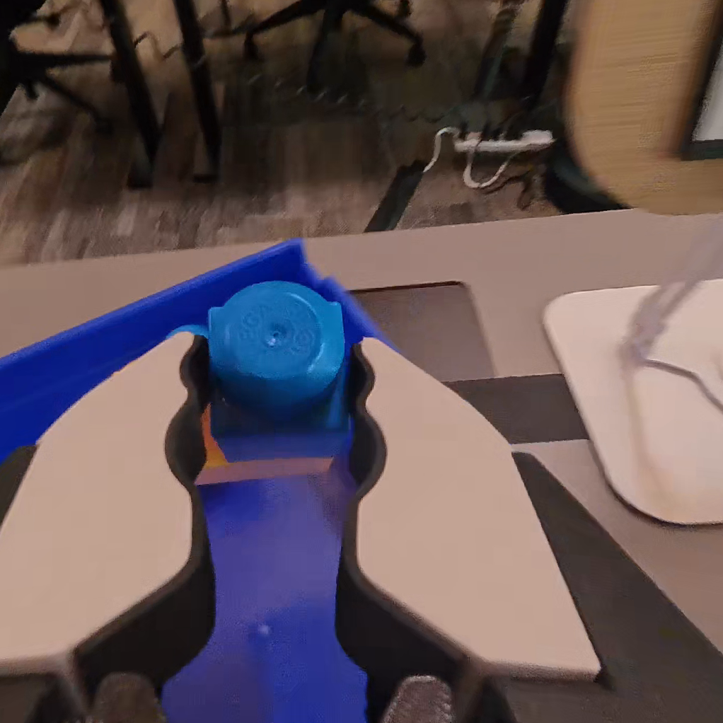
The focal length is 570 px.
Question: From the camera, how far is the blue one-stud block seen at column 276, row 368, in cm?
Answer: 10.7 centimetres.

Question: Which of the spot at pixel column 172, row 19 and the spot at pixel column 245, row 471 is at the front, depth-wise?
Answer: The spot at pixel column 245, row 471.

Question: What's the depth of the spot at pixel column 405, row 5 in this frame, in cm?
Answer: 231.5 centimetres.

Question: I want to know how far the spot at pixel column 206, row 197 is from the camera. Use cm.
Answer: 166.8 centimetres.

